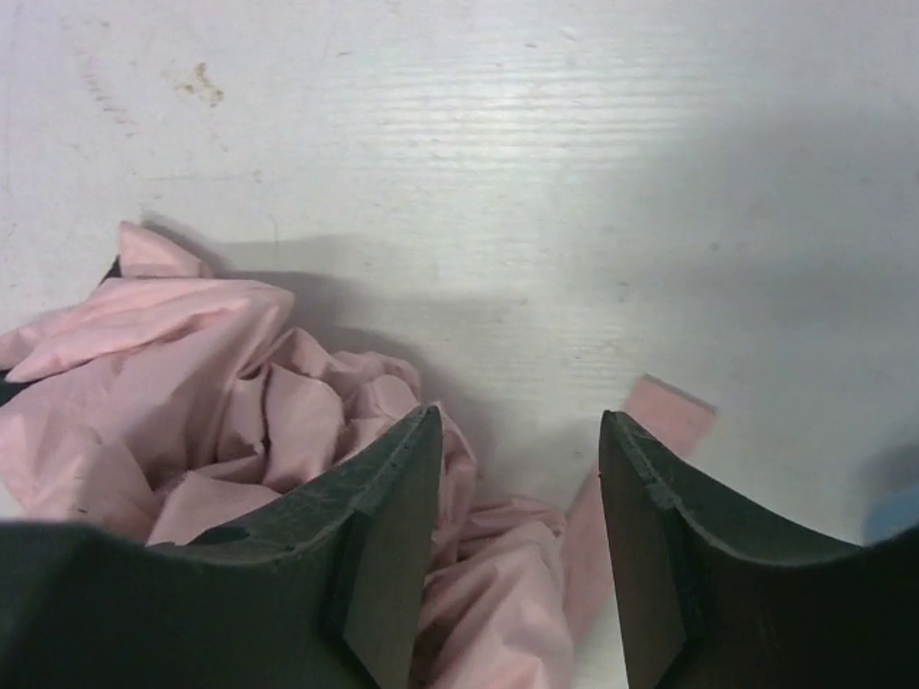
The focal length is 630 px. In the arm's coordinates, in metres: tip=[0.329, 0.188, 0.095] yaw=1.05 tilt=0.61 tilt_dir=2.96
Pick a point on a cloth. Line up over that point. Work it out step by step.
Cloth: at (170, 408)
Going straight down, the gripper lands at: (576, 324)
Gap right in the picture ≈ -0.113 m
Gap up in the picture ≈ -0.013 m
Picture right, in the arm's axes = (cos(yaw), sin(yaw)) = (cos(1.05), sin(1.05)) = (0.498, 0.867)
Picture up, in the arm's axes = (-sin(yaw), cos(yaw)) = (-0.867, 0.498)
Move = gap right × picture right + gap up × picture up = -0.113 × (0.498, 0.867) + (-0.013) × (-0.867, 0.498) = (-0.045, -0.104) m
Target = tip + move = (0.329, 0.188) + (-0.045, -0.104) = (0.284, 0.084) m
Length of the move = √((-0.045)² + (-0.104)²) = 0.113 m
Lined up before moving (within 0.02 m)? 0.113 ≥ 0.02, so no
